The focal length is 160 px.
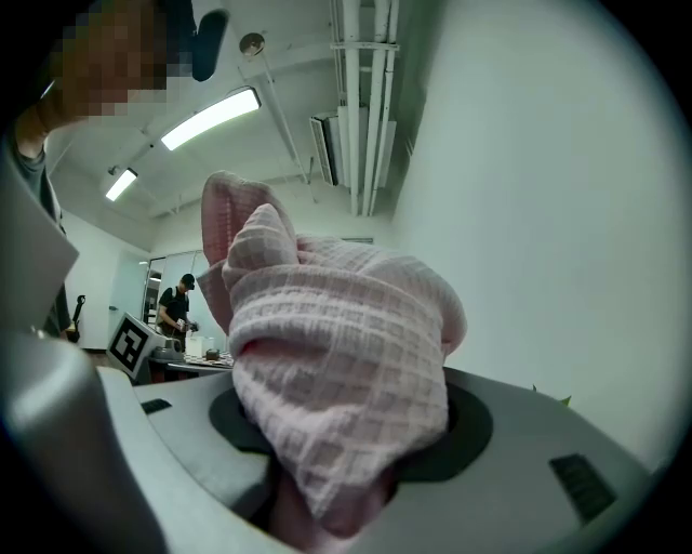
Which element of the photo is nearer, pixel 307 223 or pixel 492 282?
pixel 492 282

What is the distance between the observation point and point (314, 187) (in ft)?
8.253

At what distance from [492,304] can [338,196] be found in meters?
2.510

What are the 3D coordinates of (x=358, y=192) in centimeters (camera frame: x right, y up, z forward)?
(12.9, 110.7, 196.2)

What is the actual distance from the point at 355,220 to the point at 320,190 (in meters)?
0.821

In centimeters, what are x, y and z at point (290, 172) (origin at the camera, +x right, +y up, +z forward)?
(-95.5, 172.8, 232.6)

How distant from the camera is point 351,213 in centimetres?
235.3

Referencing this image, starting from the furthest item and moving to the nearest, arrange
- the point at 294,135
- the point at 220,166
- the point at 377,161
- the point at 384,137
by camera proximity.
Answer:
the point at 220,166 > the point at 294,135 > the point at 377,161 > the point at 384,137

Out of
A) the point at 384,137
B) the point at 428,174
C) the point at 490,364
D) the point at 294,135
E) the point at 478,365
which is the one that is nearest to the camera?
the point at 490,364

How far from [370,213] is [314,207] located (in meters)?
0.894

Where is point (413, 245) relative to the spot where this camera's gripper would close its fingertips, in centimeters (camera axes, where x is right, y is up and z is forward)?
(61.4, 35.7, 133.7)

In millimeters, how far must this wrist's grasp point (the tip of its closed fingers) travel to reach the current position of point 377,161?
1848

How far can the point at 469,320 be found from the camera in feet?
2.148

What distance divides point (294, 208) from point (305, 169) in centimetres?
63.7

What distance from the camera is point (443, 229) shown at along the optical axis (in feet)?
2.919

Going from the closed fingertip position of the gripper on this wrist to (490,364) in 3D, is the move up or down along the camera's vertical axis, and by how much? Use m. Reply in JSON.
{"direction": "down", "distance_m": 0.294}

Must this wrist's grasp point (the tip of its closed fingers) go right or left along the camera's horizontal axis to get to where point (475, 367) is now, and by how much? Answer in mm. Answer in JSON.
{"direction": "right", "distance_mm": 581}

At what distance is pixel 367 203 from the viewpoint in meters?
2.115

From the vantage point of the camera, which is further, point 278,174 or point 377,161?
point 278,174

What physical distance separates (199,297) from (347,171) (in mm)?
3125

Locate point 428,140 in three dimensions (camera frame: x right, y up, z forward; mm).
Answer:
(572, 980, 886)

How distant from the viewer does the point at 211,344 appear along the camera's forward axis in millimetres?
1829

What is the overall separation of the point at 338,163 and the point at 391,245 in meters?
1.245

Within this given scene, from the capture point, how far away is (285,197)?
98.79 inches

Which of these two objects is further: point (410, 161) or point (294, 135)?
point (294, 135)

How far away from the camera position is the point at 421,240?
126.0cm

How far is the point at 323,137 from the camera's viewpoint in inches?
50.19
